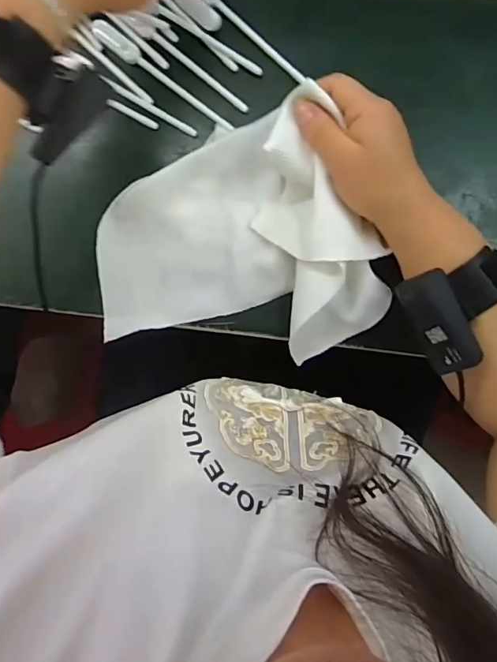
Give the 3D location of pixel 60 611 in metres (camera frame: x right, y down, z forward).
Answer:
(-0.074, 0.110, 0.180)

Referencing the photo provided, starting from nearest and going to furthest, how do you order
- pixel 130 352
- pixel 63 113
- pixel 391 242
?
pixel 63 113, pixel 391 242, pixel 130 352

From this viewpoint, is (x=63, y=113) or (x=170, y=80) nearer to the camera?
(x=63, y=113)

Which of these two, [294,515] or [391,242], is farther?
[391,242]

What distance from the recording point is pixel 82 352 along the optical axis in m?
0.642

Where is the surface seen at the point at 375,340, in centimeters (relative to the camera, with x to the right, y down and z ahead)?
(10.5, 0.8, 38.0)

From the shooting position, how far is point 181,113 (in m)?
0.388

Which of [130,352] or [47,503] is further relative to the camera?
[130,352]

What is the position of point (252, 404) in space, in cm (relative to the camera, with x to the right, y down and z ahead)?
(0.3, 5.5, 34.3)

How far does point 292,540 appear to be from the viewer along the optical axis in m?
0.254

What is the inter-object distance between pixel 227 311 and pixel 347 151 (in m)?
0.156

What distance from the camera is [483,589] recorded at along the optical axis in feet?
0.736

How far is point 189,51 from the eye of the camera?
15.14 inches

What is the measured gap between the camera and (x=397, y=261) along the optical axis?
354 millimetres

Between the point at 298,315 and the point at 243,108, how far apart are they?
0.180 meters

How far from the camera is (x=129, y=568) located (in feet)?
0.677

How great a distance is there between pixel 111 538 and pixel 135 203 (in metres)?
0.266

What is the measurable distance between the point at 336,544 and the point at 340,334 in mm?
167

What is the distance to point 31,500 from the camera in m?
0.198

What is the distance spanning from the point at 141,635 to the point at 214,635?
0.031 m

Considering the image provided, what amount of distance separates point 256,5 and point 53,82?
9.11 inches

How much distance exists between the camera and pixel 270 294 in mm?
385

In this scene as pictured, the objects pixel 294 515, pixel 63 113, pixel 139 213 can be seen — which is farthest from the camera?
pixel 139 213
